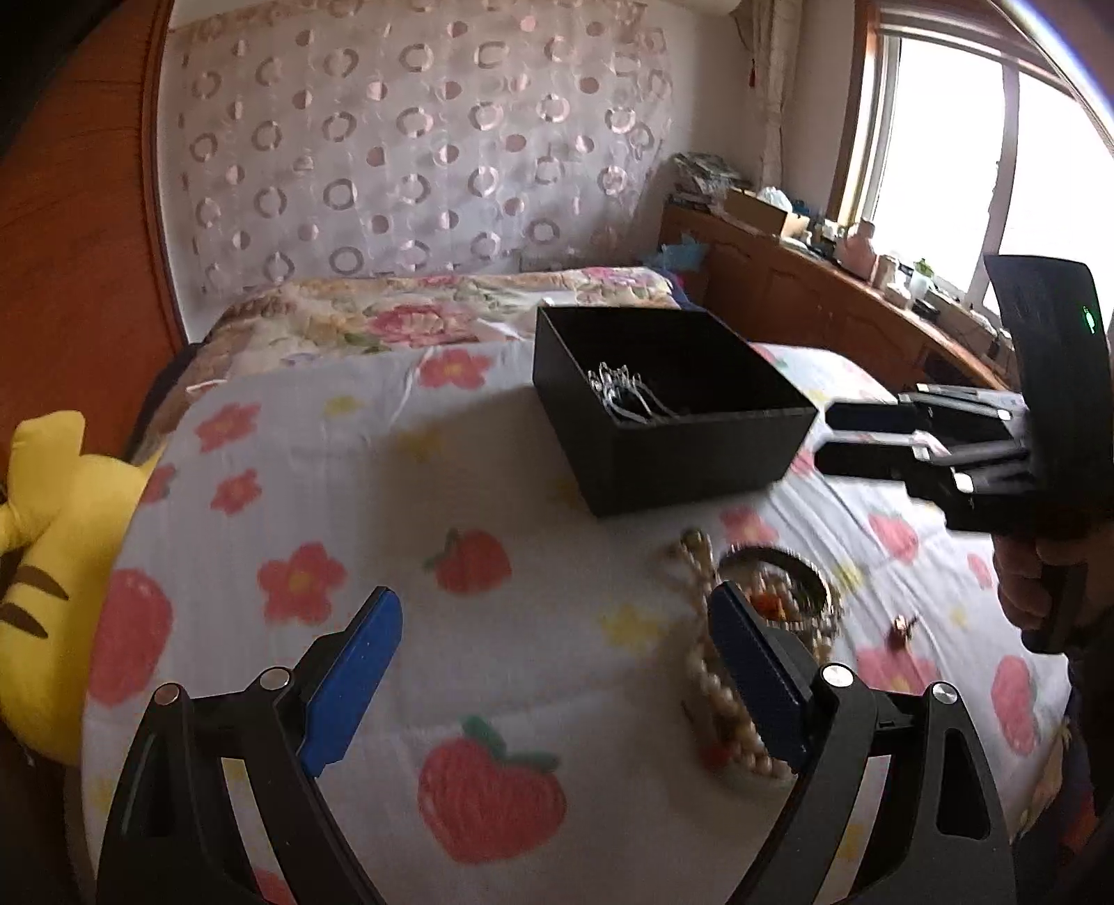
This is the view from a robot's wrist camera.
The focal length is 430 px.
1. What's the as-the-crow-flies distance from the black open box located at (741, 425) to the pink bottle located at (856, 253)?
66.5 inches
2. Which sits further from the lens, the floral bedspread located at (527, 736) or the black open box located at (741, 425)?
the black open box
